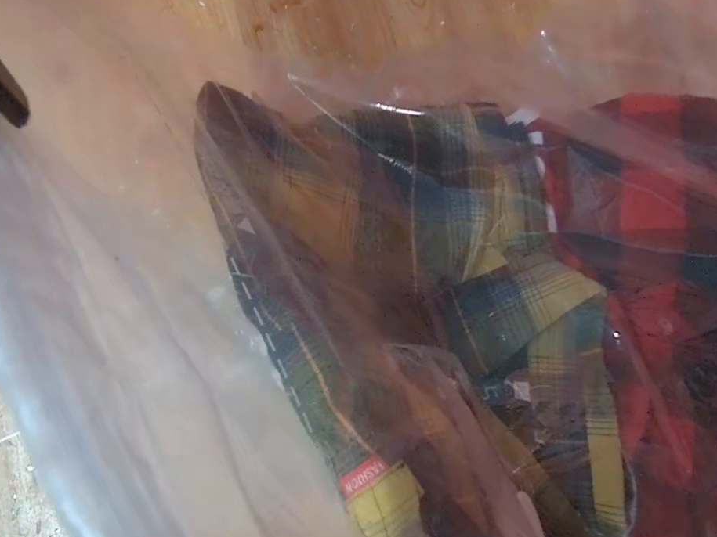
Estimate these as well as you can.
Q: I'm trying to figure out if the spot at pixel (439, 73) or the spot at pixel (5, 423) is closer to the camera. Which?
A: the spot at pixel (5, 423)
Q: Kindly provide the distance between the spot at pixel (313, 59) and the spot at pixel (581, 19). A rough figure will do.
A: roughly 22 centimetres
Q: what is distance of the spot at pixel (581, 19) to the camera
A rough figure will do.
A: roughly 44 centimetres
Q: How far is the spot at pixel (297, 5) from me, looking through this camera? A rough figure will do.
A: roughly 42 centimetres
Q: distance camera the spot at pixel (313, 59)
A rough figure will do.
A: roughly 41 centimetres
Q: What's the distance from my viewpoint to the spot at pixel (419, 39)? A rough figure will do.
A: roughly 42 centimetres
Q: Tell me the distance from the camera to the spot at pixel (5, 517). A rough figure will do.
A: roughly 30 centimetres
